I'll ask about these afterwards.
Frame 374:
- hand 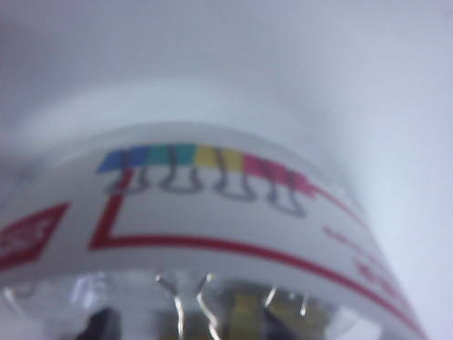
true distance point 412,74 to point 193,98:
44 millimeters
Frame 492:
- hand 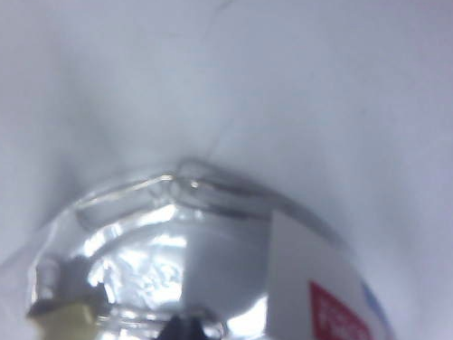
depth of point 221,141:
77 millimeters
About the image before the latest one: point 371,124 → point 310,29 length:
25 millimeters
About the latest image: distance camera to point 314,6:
66 millimeters
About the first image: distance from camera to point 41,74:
81 millimeters
